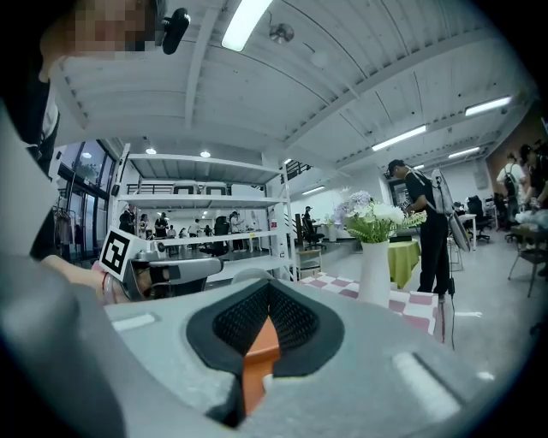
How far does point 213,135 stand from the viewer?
1921 millimetres

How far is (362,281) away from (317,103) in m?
2.44

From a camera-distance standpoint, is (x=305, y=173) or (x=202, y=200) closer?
(x=202, y=200)

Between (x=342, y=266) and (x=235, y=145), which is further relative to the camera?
(x=342, y=266)

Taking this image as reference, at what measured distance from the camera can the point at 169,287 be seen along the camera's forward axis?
14.2 cm

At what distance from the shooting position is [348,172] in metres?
4.16

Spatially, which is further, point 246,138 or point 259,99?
point 246,138

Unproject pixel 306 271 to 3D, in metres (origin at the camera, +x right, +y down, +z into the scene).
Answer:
(0.508, 0.834, 1.802)

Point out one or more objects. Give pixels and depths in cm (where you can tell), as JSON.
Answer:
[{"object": "vase", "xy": [375, 275], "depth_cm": 26.4}, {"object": "box", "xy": [262, 351]}]

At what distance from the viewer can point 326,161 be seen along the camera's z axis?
3.48 metres

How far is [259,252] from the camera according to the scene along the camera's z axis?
3989 mm

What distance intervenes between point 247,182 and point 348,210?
196.4 centimetres

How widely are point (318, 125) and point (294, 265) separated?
2.31m

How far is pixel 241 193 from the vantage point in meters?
4.28

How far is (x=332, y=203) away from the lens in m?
4.83

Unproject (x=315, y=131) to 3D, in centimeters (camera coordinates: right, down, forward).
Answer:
(89.7, -174.4, 231.4)

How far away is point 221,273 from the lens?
1279 mm

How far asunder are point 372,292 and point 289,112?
251.0cm
